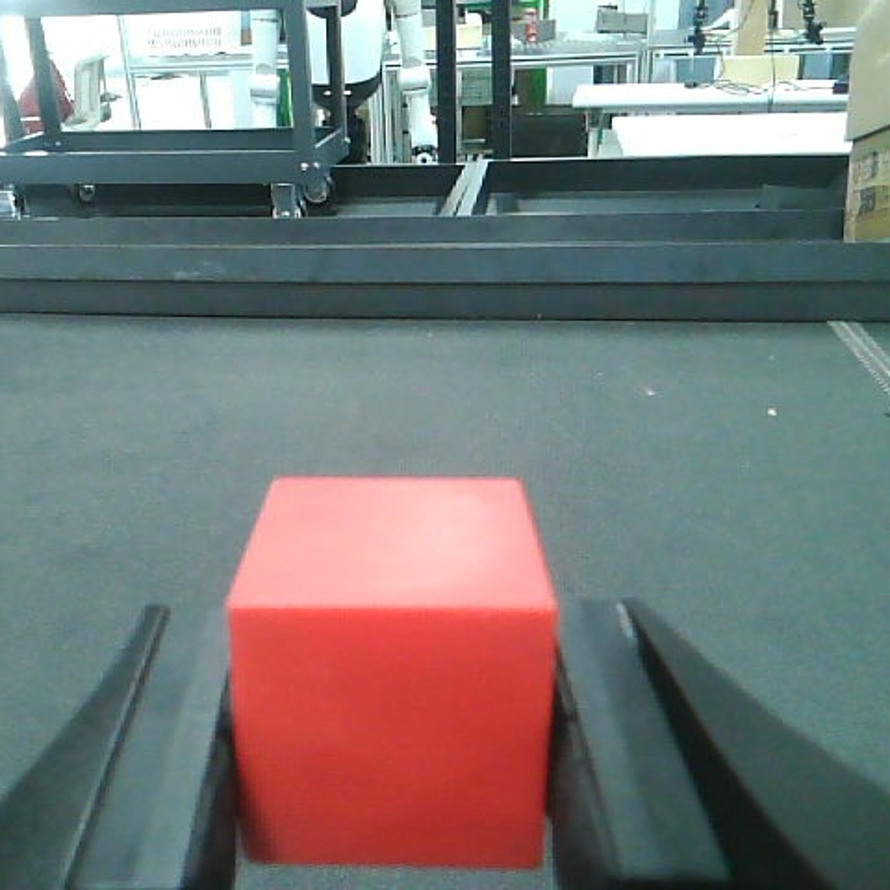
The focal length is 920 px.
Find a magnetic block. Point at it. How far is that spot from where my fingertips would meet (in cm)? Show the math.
Where the fingertips would meet: pixel (381, 643), depth ~ 12.0 cm
Magnetic block: pixel (392, 603), depth ~ 9.3 cm
Forward = object depth - fingertip depth = 9.3 - 12.0 = -2.7 cm
Right of the fingertips ~ 0.1 cm
Down from the fingertips ~ -1.1 cm
Total distance = sqrt(forward**2 + right**2 + down**2) = sqrt((-2.7)**2 + 0.1**2 + (-1.1)**2) = 2.9 cm
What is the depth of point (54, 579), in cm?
56.7
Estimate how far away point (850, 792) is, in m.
0.07
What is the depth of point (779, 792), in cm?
7.5
